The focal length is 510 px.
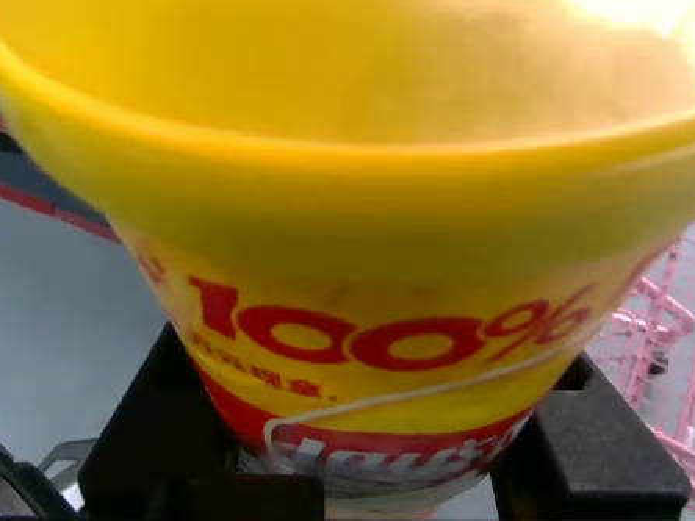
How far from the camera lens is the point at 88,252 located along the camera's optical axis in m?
1.27

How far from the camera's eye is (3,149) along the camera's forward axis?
1293mm

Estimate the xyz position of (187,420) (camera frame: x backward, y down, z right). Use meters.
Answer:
(-0.075, 0.024, -0.024)

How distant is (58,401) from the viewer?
118.8 cm

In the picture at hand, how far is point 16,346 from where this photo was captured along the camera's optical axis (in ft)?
4.04

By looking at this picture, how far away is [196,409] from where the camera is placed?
0.253ft

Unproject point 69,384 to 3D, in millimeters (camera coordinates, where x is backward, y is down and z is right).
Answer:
(-1198, 300, -672)

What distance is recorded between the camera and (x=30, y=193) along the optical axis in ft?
4.13

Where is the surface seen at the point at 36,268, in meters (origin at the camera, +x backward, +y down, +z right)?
(-1.274, 0.021, -0.806)

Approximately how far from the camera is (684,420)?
64.6 cm

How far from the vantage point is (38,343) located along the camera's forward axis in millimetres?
1228

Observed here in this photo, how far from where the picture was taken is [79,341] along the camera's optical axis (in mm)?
1225
